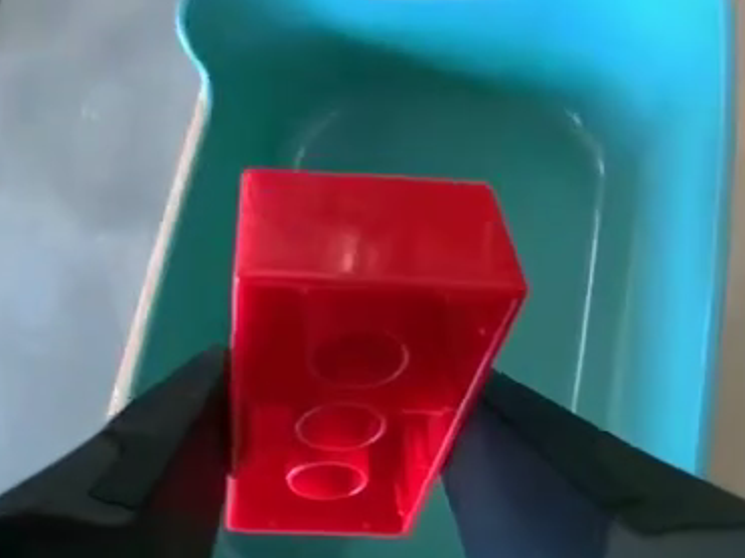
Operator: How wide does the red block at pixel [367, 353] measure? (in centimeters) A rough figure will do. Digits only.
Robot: 3
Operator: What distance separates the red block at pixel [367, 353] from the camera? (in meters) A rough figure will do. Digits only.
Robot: 0.08
